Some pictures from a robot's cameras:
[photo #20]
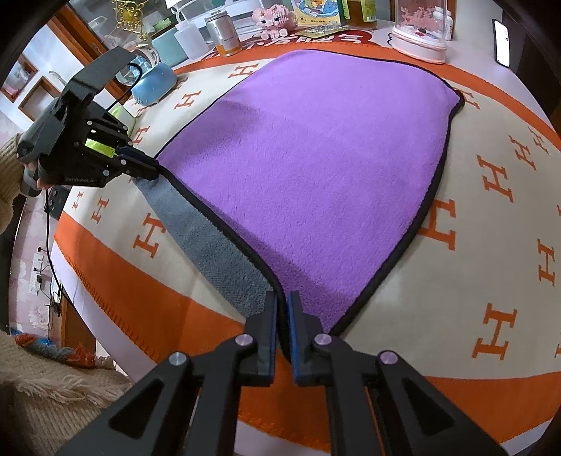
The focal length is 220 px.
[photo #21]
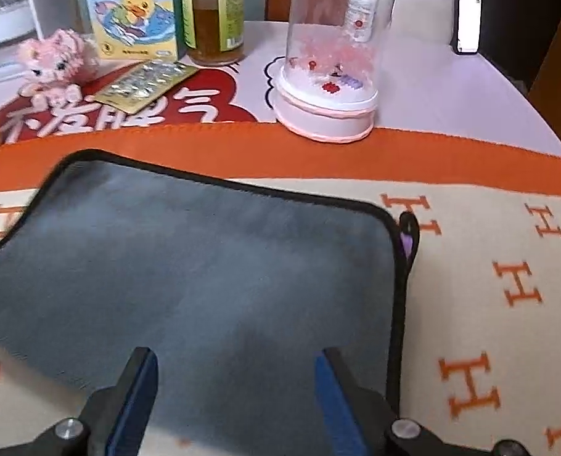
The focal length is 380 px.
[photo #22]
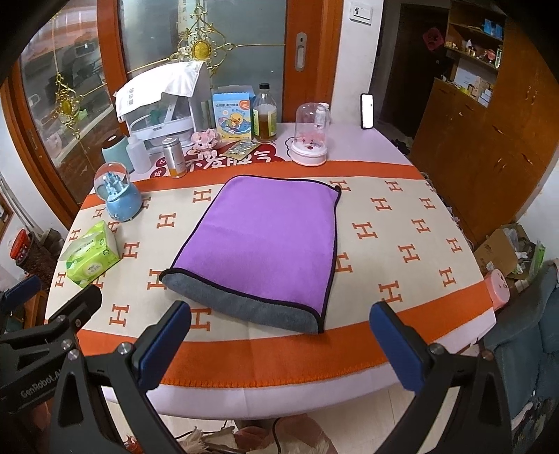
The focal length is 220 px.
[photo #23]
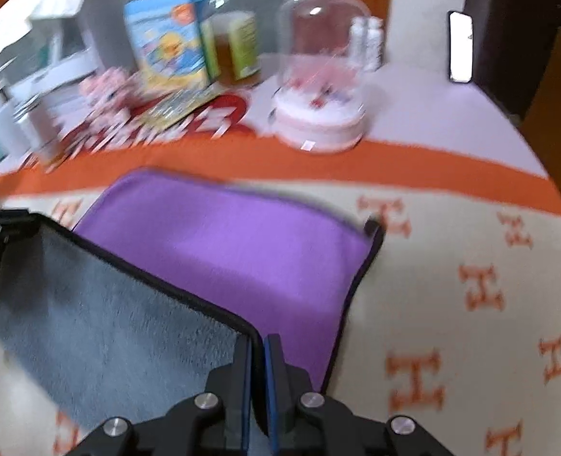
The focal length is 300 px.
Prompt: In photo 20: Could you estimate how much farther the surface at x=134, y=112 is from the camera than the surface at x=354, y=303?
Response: 221mm

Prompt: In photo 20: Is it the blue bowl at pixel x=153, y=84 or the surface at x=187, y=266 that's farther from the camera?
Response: the blue bowl at pixel x=153, y=84

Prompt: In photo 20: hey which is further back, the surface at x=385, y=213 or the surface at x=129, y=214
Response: the surface at x=129, y=214

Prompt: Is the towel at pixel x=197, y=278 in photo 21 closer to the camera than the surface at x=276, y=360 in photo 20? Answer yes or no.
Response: no

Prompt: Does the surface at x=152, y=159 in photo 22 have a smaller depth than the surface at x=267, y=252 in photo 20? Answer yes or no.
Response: no

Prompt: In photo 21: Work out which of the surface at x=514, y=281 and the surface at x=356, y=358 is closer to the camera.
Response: the surface at x=356, y=358

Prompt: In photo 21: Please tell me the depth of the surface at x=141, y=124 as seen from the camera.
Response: 355mm

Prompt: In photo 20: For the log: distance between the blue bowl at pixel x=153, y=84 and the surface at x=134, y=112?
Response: 124mm

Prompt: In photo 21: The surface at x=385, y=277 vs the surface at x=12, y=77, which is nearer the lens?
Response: the surface at x=385, y=277

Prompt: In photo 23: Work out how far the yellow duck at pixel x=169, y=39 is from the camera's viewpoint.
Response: 358mm

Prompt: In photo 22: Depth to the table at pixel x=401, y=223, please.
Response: 459mm

